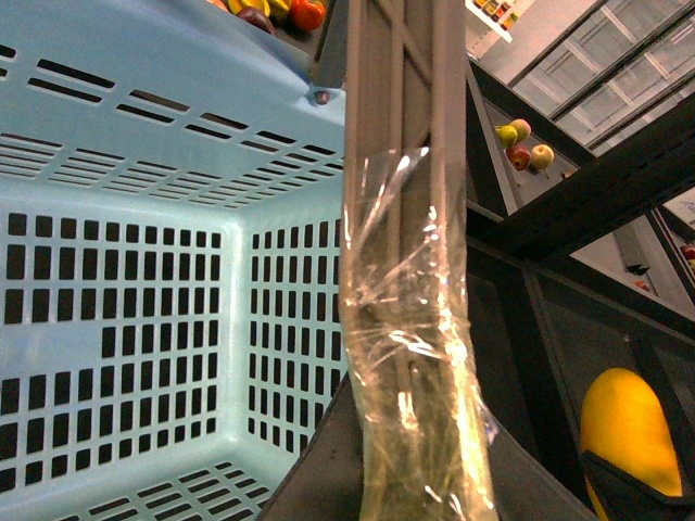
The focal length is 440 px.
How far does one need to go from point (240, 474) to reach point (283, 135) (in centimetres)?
24.5

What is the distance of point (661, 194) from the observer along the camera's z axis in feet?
2.315

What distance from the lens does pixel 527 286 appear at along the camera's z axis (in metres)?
0.860

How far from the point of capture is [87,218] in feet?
0.950

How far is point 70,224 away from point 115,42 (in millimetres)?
192

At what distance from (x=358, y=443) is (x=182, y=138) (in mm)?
169

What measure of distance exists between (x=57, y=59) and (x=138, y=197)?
0.176 meters

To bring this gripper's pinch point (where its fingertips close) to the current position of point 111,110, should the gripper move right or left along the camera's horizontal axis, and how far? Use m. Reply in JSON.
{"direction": "left", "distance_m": 0.101}

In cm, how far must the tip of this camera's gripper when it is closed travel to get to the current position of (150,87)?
12.2

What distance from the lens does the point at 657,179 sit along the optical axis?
0.689m

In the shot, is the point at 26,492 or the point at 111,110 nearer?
the point at 111,110

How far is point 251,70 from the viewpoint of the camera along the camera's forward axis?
0.483 feet

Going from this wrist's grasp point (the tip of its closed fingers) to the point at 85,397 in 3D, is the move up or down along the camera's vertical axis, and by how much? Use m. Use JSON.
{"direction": "down", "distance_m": 0.068}

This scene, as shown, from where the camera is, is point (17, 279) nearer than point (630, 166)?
Yes

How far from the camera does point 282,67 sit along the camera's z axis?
0.154 metres

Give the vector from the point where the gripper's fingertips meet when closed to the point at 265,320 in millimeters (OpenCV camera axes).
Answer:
(-75, 25, 241)

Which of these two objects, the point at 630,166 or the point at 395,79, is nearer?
the point at 395,79

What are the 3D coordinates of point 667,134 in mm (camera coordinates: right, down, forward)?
(483, -200, 647)

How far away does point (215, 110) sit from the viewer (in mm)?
167

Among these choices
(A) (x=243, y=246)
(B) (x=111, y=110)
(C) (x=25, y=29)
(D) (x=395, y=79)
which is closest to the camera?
(D) (x=395, y=79)

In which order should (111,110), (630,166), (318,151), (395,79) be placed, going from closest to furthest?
(395,79)
(111,110)
(318,151)
(630,166)

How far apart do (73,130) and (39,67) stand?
49 millimetres

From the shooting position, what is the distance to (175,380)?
0.325 metres

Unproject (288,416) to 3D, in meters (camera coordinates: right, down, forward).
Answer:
(-0.045, 0.114, 0.328)

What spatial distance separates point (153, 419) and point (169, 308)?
0.081 m

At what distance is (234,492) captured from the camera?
29.5 centimetres

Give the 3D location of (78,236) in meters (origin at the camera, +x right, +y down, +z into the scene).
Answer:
(-0.176, -0.020, 0.282)
